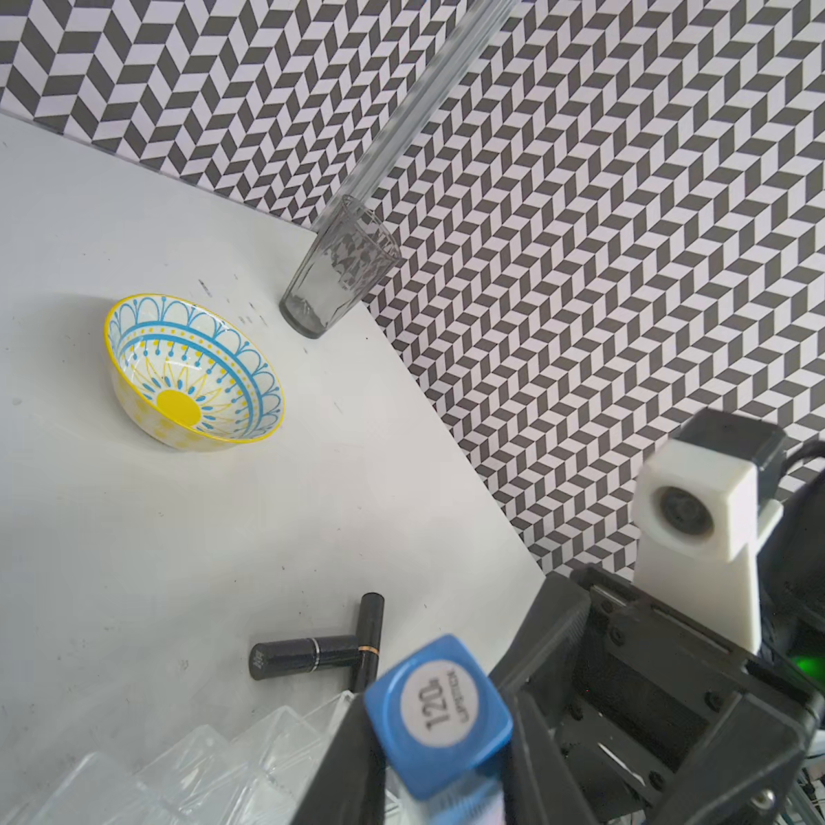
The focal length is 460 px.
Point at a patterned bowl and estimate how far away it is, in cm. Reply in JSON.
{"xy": [196, 382], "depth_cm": 36.3}
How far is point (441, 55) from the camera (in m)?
0.650
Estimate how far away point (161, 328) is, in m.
0.335
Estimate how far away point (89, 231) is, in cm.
39.6
